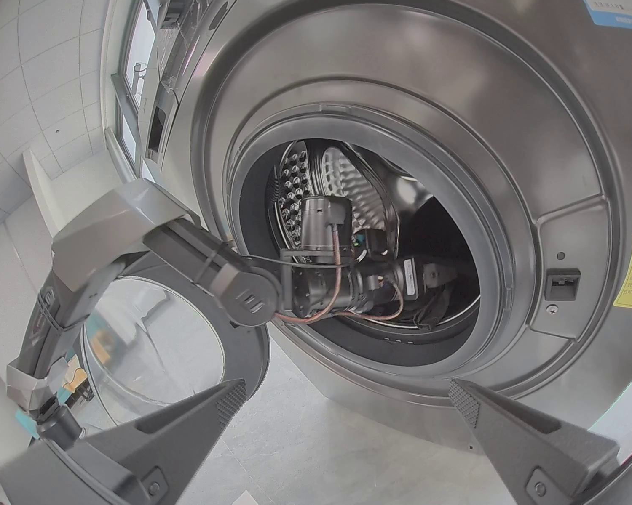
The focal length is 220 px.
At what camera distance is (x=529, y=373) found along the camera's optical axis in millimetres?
119

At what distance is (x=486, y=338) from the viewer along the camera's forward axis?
13.8cm

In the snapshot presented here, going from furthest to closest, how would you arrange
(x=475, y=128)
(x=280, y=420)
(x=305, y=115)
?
1. (x=280, y=420)
2. (x=305, y=115)
3. (x=475, y=128)

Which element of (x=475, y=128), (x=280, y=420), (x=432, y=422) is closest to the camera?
(x=475, y=128)

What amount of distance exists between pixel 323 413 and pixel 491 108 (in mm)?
717

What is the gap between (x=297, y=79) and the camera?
4.96 inches

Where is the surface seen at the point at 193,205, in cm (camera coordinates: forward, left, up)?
(33.1, 19.7, 7.7)

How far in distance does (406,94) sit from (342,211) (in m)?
0.13

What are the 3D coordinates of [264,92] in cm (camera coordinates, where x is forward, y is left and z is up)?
(14.6, 4.1, 12.1)

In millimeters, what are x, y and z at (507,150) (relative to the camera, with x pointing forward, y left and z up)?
(77, -91, 53)

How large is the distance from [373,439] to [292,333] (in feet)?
1.16

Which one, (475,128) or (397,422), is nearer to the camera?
(475,128)

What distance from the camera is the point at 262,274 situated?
200 millimetres

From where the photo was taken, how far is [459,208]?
0.357ft

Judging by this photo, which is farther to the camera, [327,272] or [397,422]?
[397,422]

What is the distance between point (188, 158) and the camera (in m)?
0.26

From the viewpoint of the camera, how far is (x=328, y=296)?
0.711 feet

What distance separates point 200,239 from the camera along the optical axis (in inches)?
7.72

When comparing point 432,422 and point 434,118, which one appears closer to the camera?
point 434,118

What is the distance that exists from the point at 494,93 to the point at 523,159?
0.113 feet

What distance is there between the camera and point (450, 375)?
0.621 ft

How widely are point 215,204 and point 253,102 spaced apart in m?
0.17

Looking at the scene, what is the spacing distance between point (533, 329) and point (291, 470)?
650mm
